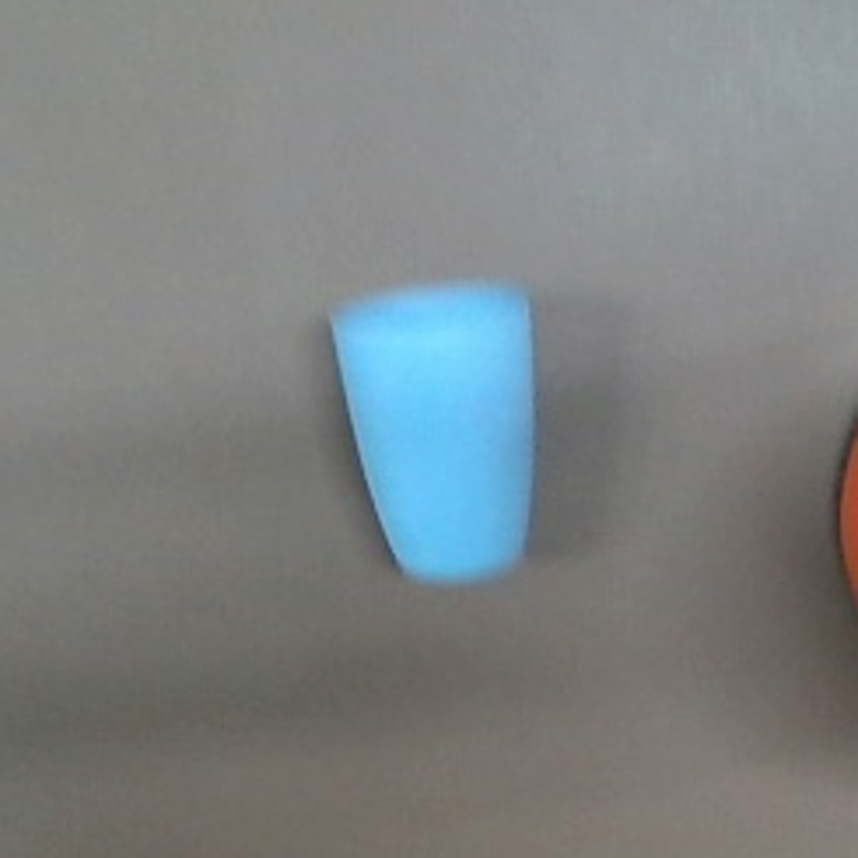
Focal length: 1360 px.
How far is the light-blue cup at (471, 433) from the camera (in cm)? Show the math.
True size ≈ 7.2 cm
Endpoints: (355, 437), (534, 431)
Apparent size = sqrt((534 - 355)^2 + (437 - 431)^2) = 179 px
Distance = focal length * true size / apparent size = 1360 * 7.2 / 179 = 54.7 cm
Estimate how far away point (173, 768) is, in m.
0.631
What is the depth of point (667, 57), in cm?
54.1
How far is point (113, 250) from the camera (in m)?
0.565
